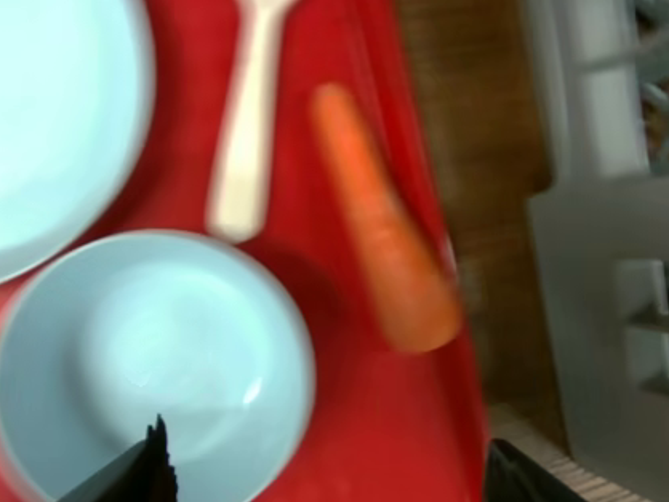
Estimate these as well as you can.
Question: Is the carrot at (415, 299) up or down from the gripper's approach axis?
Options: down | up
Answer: down

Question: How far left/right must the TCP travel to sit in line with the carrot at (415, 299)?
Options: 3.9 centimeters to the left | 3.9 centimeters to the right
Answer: 3.9 centimeters to the right

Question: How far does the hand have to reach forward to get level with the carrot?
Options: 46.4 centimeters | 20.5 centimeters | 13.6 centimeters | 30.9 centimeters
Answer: 13.6 centimeters

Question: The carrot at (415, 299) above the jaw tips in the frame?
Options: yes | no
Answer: yes

